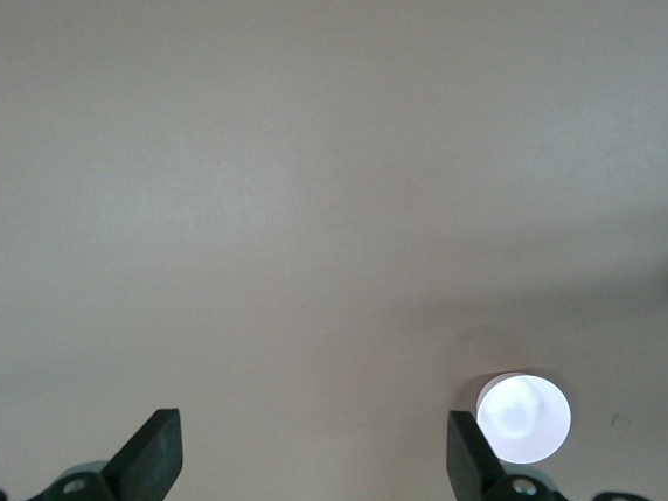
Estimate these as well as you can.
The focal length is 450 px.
### How far does the spot at pixel (610, 293) lie from the point of view of this shot?
Approximately 591 millimeters.

### How far does the spot at pixel (126, 359) lie from the point of view of this shot?
Approximately 632 millimeters.

### How far does the spot at pixel (356, 89) lie from the point of view of this shot?
Approximately 587 millimeters.

### How far does the spot at pixel (554, 89) lie from the point of view of this shot?
Approximately 574 millimeters.

### How far does the spot at pixel (37, 230) lie from the point of view of this shot?
Approximately 624 millimeters.

